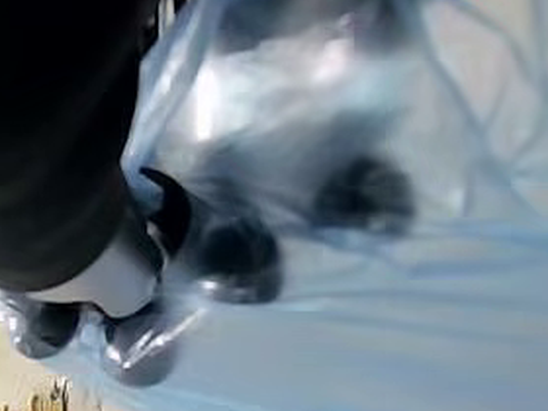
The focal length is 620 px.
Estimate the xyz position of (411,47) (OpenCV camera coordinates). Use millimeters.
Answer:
(36, -43, 202)

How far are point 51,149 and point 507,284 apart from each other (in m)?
0.11

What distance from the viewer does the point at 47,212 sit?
0.376 ft

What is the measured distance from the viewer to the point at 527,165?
0.16 meters

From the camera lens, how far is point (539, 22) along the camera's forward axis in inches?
6.63

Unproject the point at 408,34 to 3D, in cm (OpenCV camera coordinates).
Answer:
(3.6, -4.7, 20.4)

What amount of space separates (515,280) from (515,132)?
3.5 centimetres

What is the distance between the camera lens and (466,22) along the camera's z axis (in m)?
0.18

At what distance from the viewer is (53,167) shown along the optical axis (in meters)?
0.11

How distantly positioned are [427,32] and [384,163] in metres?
0.04

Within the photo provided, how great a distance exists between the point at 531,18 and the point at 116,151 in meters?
0.10

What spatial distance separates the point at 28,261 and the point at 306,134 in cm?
13.8

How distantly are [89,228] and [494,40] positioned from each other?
11.0 cm

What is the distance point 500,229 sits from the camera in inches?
6.39

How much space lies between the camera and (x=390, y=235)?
0.19 metres

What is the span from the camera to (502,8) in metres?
0.18

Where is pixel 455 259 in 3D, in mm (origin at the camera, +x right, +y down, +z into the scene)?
(43, 14, 172)

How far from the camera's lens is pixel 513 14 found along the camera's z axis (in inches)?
6.85
